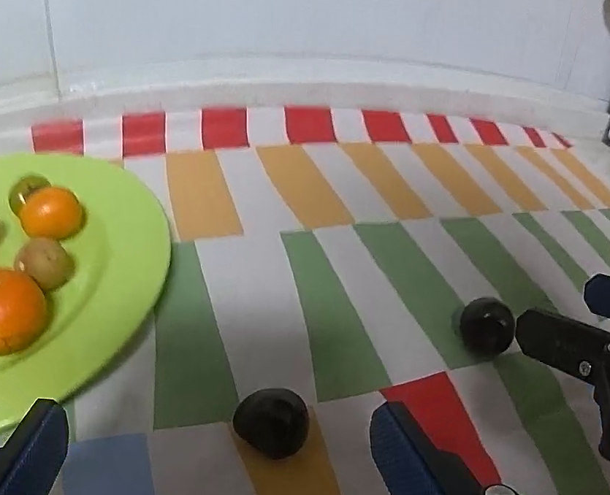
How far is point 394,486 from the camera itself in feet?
0.309

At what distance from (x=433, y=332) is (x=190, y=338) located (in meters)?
0.123

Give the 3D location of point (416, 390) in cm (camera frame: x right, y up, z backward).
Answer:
(5.3, -6.4, -19.5)

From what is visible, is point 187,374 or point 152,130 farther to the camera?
point 152,130

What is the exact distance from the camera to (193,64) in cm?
33.8

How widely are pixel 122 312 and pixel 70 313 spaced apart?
3.1 cm

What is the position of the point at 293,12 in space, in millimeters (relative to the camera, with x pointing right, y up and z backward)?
(-2, 197, -339)

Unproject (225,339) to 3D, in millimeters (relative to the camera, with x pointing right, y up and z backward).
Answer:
(-36, -43, -201)

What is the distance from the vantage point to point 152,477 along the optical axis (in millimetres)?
144

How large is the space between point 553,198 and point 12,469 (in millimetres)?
433

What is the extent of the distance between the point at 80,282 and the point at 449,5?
0.405 m

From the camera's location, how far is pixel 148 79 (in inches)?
12.92

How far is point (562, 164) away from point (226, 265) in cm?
40.9

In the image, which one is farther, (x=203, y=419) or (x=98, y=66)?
(x=98, y=66)

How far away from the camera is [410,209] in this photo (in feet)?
1.019

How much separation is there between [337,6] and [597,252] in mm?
297

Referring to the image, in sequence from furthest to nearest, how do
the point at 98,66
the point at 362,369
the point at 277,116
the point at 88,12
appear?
the point at 277,116, the point at 98,66, the point at 88,12, the point at 362,369

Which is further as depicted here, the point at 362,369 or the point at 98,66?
the point at 98,66

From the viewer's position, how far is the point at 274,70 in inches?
14.37

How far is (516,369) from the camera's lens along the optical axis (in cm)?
21.4

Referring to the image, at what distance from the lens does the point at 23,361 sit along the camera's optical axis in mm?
159

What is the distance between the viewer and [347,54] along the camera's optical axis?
1.254 ft

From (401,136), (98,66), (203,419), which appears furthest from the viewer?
(401,136)
